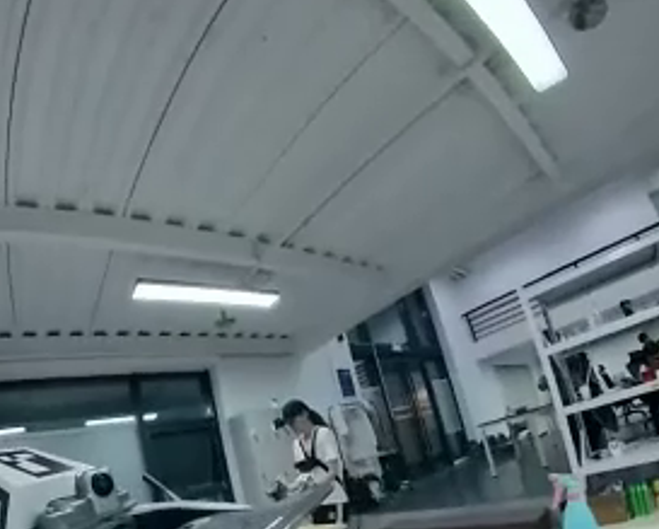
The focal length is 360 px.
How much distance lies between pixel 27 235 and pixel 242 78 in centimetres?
98.2

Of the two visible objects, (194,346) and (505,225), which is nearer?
(505,225)

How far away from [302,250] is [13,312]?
1680mm

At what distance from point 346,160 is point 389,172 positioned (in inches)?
8.94

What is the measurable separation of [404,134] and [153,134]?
918mm

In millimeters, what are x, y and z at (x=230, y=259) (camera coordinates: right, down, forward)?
(-469, -35, 1763)

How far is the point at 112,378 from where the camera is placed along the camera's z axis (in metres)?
2.461

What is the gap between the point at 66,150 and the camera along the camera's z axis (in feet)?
3.766

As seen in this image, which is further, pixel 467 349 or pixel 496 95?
pixel 467 349

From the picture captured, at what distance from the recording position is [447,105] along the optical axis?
140.1 cm

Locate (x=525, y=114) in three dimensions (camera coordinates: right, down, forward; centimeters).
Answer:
(79.7, -67.3, 148.2)

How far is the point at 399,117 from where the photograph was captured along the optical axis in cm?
142.2

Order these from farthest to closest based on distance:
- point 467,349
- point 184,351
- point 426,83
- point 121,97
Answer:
point 467,349 → point 184,351 → point 426,83 → point 121,97

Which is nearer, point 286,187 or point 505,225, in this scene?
point 286,187

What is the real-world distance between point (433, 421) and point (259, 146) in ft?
9.580

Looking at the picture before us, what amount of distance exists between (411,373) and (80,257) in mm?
2898

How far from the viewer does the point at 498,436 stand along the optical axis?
9.848 feet

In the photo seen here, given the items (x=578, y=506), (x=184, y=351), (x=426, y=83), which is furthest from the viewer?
(x=184, y=351)

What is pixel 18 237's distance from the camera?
1.245 m

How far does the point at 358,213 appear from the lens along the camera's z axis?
1888 mm

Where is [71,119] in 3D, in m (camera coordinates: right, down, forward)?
(-0.793, -0.505, 1.065)

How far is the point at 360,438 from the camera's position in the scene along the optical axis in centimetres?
295.7

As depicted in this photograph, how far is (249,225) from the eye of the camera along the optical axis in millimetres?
1786
